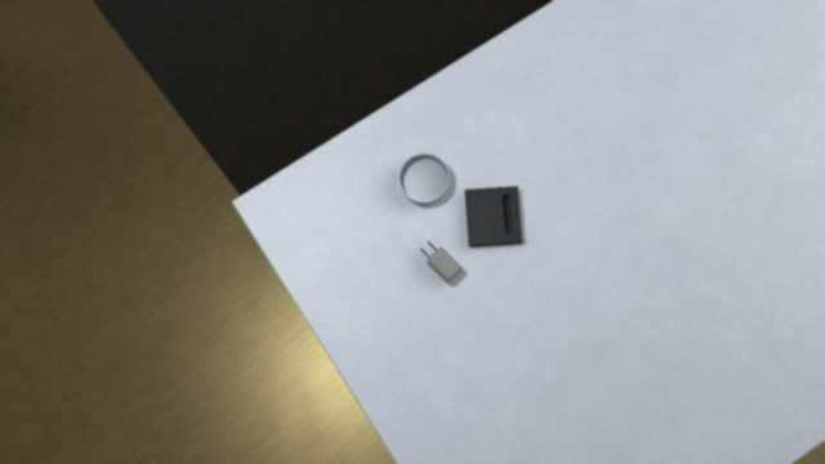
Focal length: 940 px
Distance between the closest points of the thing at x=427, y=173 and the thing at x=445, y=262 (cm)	5 cm
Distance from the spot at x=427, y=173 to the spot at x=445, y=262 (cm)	12 cm
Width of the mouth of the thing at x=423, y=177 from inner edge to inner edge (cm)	6 cm
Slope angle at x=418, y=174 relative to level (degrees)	0 deg
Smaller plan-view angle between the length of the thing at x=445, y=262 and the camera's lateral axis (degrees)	46 deg
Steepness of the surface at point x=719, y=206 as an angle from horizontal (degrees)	0 deg
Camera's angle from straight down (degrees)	15 deg
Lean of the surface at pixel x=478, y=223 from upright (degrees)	90 deg
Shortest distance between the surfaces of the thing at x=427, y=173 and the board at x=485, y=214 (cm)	2 cm
